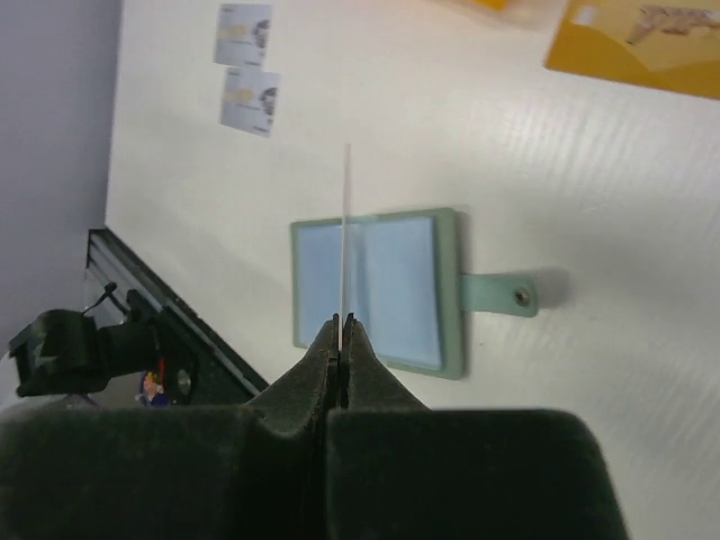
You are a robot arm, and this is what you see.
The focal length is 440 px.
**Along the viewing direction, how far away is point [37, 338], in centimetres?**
~45.4 cm

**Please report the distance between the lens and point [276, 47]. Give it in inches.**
~14.5 in

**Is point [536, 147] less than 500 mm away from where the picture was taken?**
yep

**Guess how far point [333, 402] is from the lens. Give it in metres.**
~0.084 m

